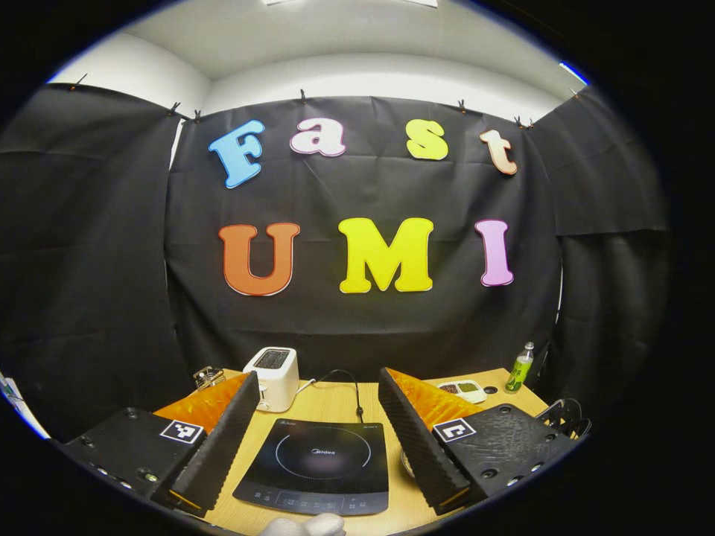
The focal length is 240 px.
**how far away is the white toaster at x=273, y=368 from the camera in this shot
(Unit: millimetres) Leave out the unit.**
536

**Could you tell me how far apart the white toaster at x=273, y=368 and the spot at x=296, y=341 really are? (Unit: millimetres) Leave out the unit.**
253

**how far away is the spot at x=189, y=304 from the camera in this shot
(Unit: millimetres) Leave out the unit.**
743

